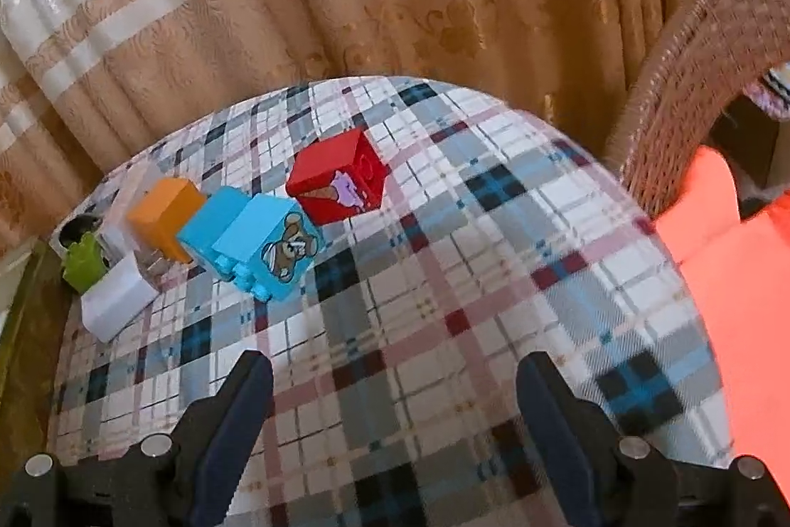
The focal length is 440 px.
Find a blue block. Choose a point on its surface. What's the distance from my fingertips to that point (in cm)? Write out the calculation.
Where the fingertips would meet: pixel (396, 363), depth: about 12.9 cm
Blue block: pixel (271, 242), depth: about 19.0 cm
Ahead = object depth - fingertip depth = 19.0 - 12.9 = 6.1 cm
Right of the fingertips: about -5.5 cm
Down from the fingertips: about -3.6 cm
Total distance = sqrt(ahead^2 + right^2 + down^2) = sqrt(6.1^2 + (-5.5)^2 + (-3.6)^2) = 9.0 cm
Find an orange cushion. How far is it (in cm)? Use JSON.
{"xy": [705, 207], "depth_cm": 26.8}
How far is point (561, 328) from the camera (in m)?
0.135
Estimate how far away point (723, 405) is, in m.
0.096
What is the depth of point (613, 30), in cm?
46.6
